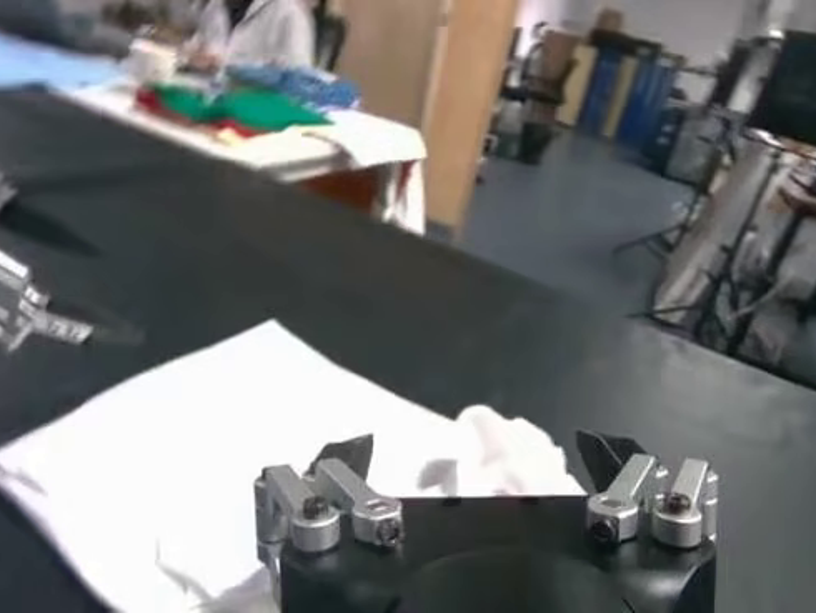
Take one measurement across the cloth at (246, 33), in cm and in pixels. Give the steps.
Real size ≈ 41.7 cm
Edges: (195, 33), (313, 33)
Apparent size = 313 - 195 = 118 px
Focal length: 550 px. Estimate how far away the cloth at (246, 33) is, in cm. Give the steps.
Distance = focal length * real size / apparent size = 550 * 41.7 / 118 = 194.4 cm
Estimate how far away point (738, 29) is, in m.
6.084
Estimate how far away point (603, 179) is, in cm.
521.7
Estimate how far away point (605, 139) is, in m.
7.207
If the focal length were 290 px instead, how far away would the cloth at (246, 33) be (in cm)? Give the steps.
Distance = focal length * real size / apparent size = 290 * 41.7 / 118 = 102.5 cm
